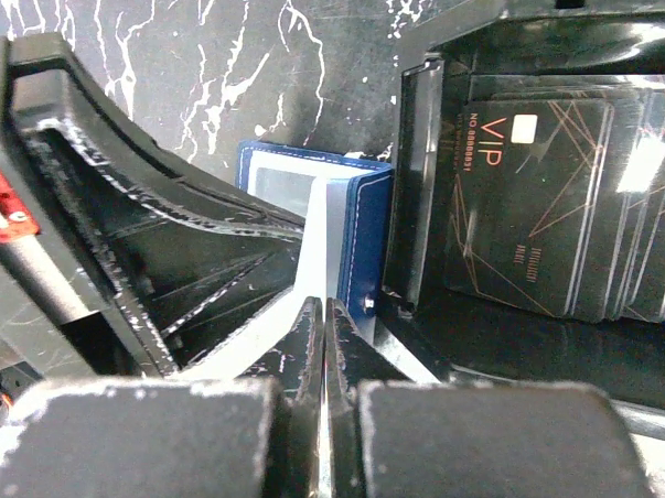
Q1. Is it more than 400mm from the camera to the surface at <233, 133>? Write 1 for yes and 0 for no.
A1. 0

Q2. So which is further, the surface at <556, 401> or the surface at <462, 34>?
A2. surface at <462, 34>

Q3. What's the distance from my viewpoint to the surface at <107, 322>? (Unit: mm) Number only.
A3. 122

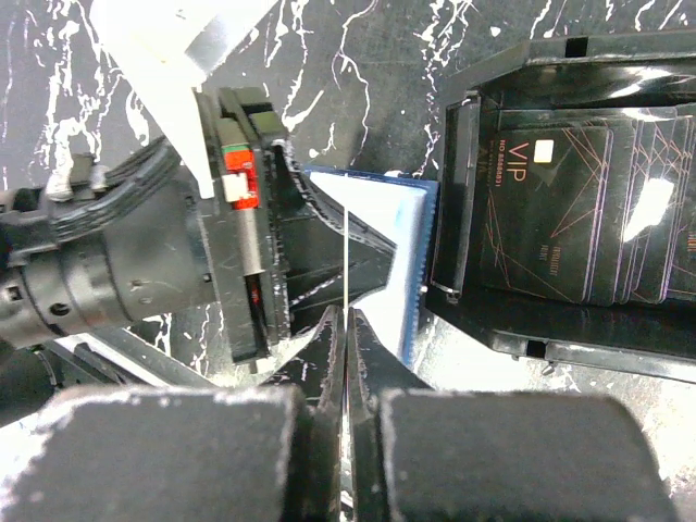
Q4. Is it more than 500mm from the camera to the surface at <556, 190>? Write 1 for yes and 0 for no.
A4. 0

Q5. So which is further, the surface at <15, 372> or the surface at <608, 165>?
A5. surface at <15, 372>

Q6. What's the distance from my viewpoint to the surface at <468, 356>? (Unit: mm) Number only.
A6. 259

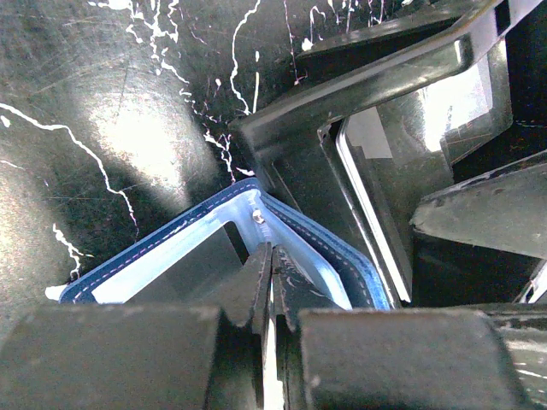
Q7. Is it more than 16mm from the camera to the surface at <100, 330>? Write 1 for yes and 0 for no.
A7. 1

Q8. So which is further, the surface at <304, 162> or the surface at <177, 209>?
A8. surface at <177, 209>

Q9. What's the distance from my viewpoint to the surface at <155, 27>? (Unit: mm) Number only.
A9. 111

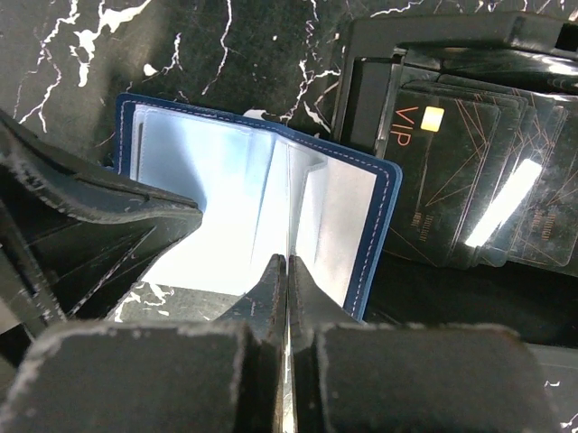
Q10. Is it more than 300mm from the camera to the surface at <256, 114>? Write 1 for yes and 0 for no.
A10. 0

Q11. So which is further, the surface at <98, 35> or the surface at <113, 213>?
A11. surface at <98, 35>

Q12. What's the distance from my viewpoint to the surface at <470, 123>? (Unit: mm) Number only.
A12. 168

